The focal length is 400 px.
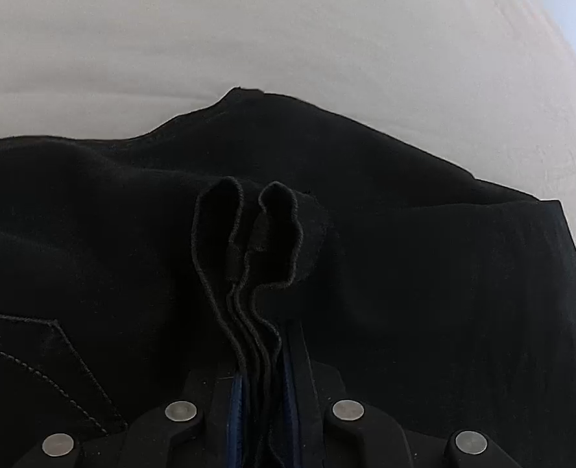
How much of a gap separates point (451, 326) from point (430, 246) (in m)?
0.04

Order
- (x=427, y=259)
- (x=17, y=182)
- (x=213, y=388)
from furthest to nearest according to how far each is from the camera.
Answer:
(x=427, y=259)
(x=17, y=182)
(x=213, y=388)

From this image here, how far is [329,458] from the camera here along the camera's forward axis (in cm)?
6.8

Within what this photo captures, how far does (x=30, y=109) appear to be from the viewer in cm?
14.1

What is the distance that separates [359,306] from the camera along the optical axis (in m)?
0.14

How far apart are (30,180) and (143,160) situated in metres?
0.04

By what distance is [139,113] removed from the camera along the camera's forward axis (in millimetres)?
160

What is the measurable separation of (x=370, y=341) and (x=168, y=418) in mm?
91

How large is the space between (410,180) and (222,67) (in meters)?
0.11

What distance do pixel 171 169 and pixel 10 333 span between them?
80mm

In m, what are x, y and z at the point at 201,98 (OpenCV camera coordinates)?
(-0.039, -0.062, 0.173)

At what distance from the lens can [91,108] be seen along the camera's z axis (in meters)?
0.15

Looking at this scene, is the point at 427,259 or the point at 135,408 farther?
the point at 427,259

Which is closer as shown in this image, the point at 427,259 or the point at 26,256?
the point at 26,256

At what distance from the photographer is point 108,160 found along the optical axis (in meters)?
0.13

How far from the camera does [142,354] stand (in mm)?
108

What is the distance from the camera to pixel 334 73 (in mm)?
210

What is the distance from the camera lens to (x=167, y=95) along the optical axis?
168 millimetres

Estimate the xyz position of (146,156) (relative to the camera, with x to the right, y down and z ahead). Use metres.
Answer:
(-0.051, -0.029, 0.139)

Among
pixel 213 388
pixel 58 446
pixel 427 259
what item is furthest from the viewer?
pixel 427 259

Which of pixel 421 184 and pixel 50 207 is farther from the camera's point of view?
pixel 421 184

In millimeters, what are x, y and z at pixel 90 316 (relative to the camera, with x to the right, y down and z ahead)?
(-58, 24, 107)

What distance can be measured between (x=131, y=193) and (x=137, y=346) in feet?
0.16
